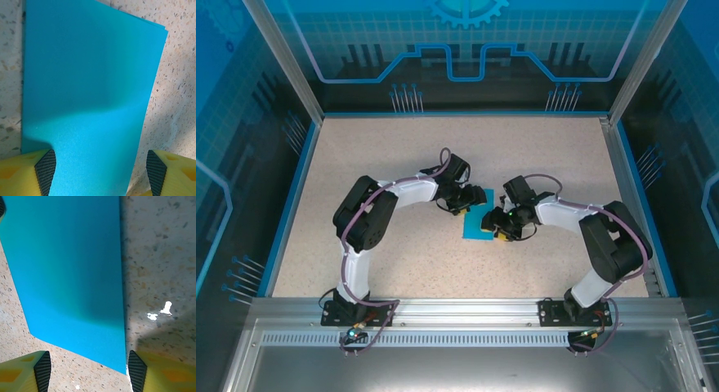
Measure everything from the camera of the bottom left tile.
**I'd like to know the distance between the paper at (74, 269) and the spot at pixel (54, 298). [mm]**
32 mm

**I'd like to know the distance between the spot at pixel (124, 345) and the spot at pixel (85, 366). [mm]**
52 mm

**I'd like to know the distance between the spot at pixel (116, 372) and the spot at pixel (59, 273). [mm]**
77 mm

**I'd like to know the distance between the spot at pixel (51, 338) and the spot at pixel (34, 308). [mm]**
30 mm

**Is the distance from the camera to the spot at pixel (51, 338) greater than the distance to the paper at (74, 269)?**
Yes

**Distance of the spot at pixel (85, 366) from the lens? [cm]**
13.3 cm

